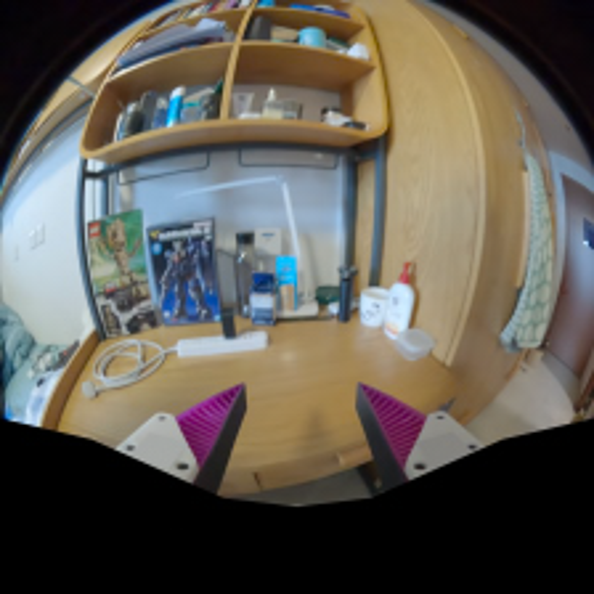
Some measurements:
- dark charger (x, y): (229, 324)
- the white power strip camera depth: 522 millimetres
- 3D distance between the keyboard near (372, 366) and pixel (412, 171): not found
